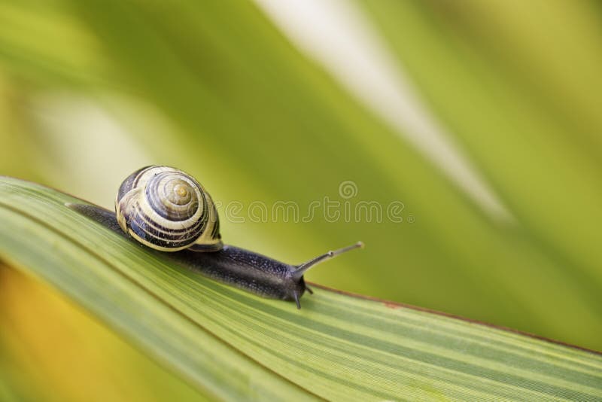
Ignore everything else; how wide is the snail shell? 2.0 cm
